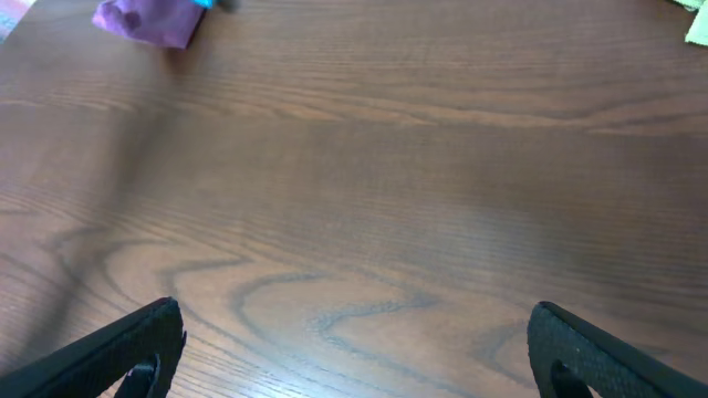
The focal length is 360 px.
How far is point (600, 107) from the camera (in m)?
0.338
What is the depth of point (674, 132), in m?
0.311
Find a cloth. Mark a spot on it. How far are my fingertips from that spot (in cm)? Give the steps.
Where the fingertips would meet: at (349, 329), depth ≈ 9.5 cm
Cloth: at (158, 22), depth ≈ 55.2 cm
Ahead = object depth − fingertip depth = 55.2 − 9.5 = 45.7 cm
Right of the fingertips ≈ -29.8 cm
Down from the fingertips ≈ -30.6 cm
Distance = √(ahead² + right² + down²) = √(45.7² + (-29.8)² + (-30.6)²) = 62.6 cm
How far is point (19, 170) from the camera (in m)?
0.551
